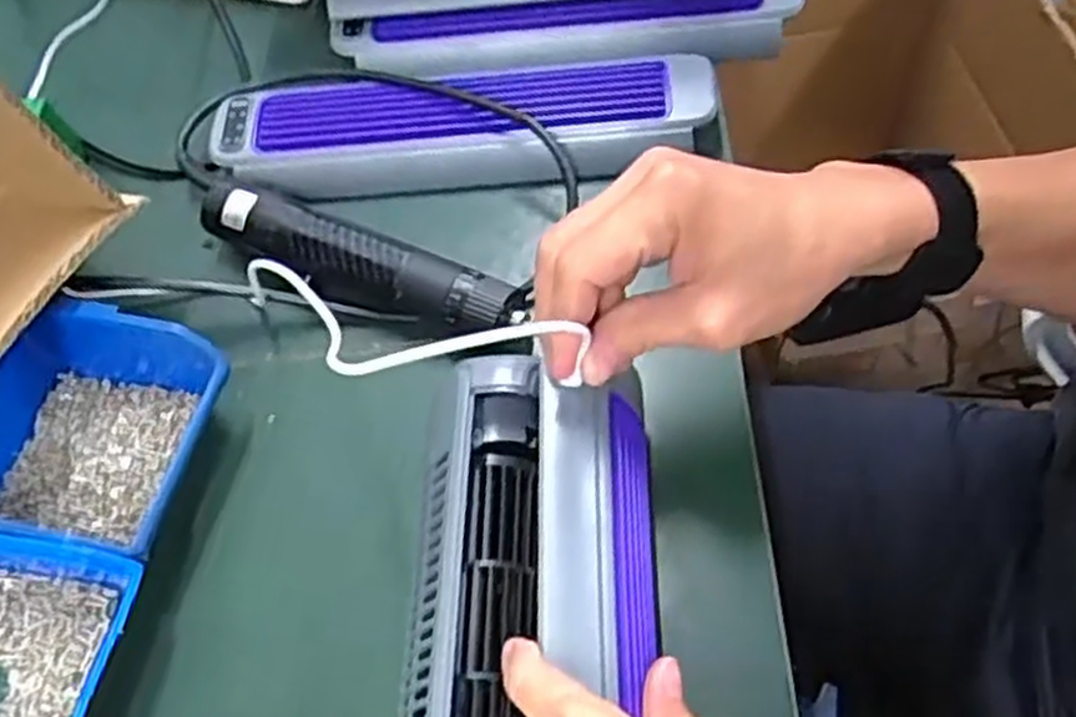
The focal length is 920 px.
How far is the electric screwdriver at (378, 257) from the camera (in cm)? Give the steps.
Edges: (205, 196), (524, 318)
True size across the line of sight ≈ 18.9 cm
Size in pixels = √((524 − 205)² + (318 − 196)²) = 342 px
Depth = focal length × true size ÷ size in pixels = 920 × 18.9 ÷ 342 = 50.8 cm
